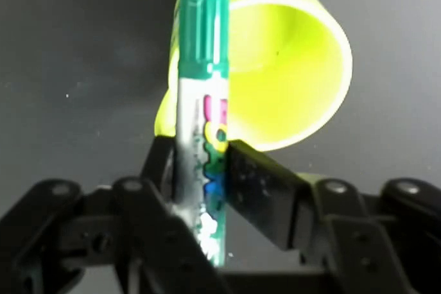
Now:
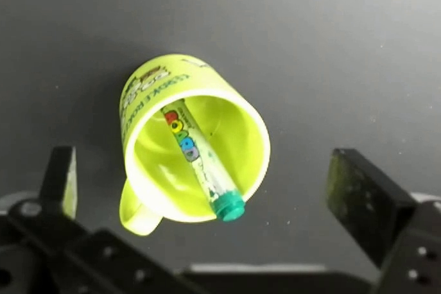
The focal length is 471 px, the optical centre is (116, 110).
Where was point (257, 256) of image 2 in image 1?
hidden
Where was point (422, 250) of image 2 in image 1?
on the gripper
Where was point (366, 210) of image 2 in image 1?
on the gripper
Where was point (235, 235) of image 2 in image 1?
hidden
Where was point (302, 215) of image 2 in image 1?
hidden
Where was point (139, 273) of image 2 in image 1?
on the gripper
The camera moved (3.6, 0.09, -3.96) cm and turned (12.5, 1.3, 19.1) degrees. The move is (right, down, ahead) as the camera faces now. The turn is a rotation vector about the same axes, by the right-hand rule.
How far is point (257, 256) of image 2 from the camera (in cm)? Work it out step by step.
Match in image 1: hidden, so can't triangulate
Depth ≈ 41.8 cm
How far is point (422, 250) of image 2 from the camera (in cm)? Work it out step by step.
Match in image 1: it moves with the camera, so can't triangulate
Depth ≈ 9.3 cm
